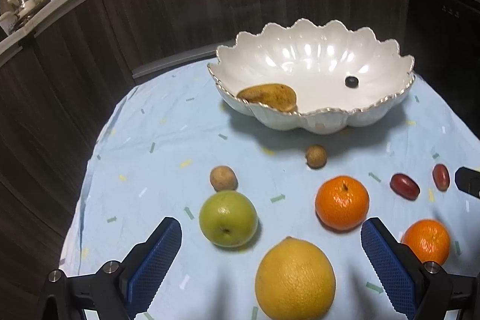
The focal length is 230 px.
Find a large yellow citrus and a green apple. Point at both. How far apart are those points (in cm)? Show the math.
Large yellow citrus: pixel (295, 281), depth ~ 12.0 cm
Green apple: pixel (228, 219), depth ~ 16.6 cm
Gap in the image plane ~ 5.3 cm
Depth gap = 16.6 - 12.0 = 4.6 cm
Total distance = sqrt(gap in the image plane**2 + depth gap**2) = sqrt(5.3**2 + 4.6**2) = 7.0 cm
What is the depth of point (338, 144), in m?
0.257
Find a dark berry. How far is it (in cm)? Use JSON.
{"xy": [351, 81], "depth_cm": 31.4}
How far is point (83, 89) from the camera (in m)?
0.623
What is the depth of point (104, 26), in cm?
49.7
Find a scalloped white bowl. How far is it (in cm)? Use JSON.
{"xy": [361, 116], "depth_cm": 21.4}
